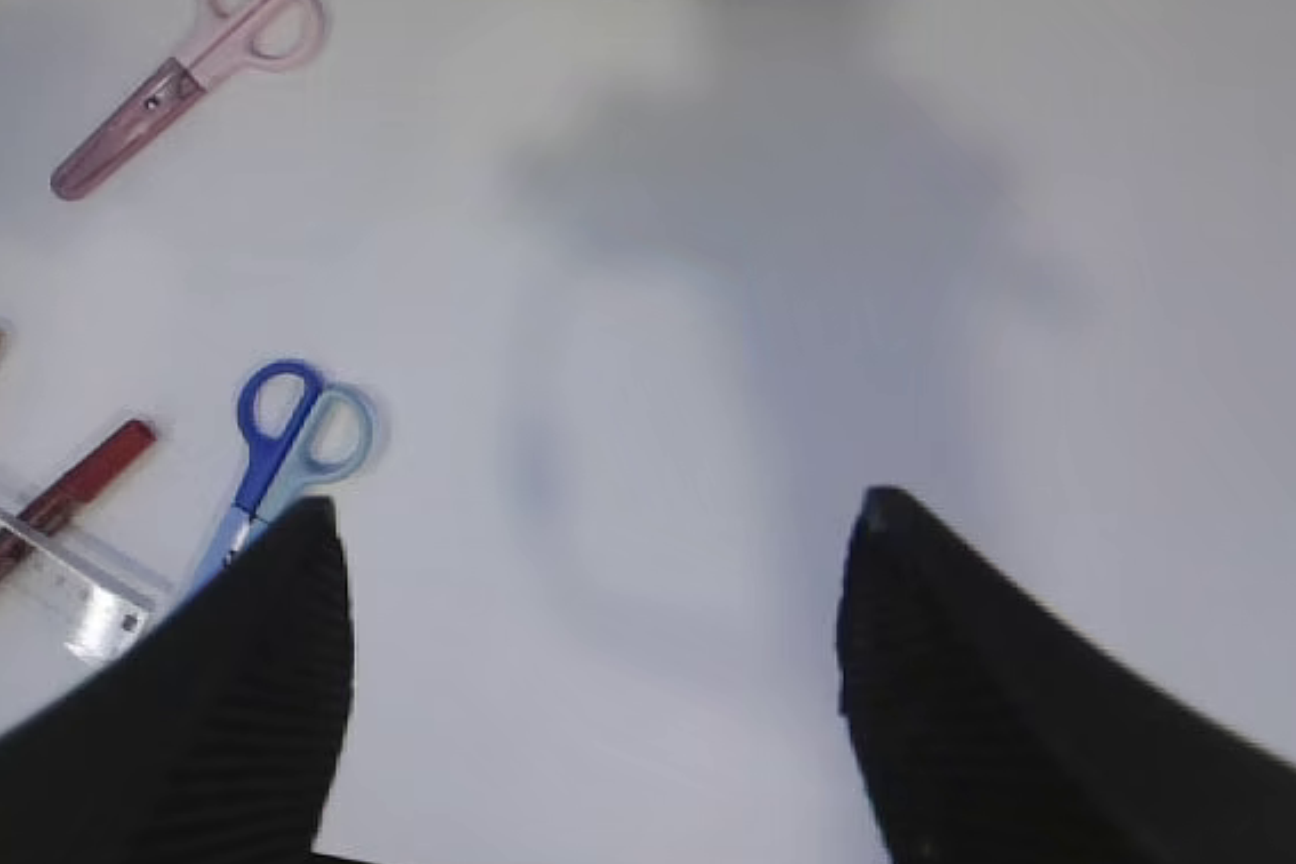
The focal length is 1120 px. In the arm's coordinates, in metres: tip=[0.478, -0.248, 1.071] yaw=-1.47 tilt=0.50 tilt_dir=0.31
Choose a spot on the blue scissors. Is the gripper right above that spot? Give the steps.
Blue scissors: pixel (280, 456)
Going straight down, the gripper lands at: (665, 408)
Offset right in the picture: about -0.139 m
Offset up in the picture: about -0.016 m
Picture right, in the arm's axes = (cos(yaw), sin(yaw)) = (cos(-1.47), sin(-1.47)) = (0.101, -0.995)
Picture up, in the arm's axes = (-sin(yaw), cos(yaw)) = (0.995, 0.101)
Move = offset right * picture right + offset up * picture up = -0.139 * (0.101, -0.995) + (-0.016) * (0.995, 0.101) = (-0.030, 0.137) m
New position = tip + move = (0.478, -0.248) + (-0.030, 0.137) = (0.448, -0.111) m
Length of the move = sqrt((-0.030)^2 + 0.137^2) = 0.140 m
Lined up (within 0.02 m)? 0.140 >= 0.02, so no
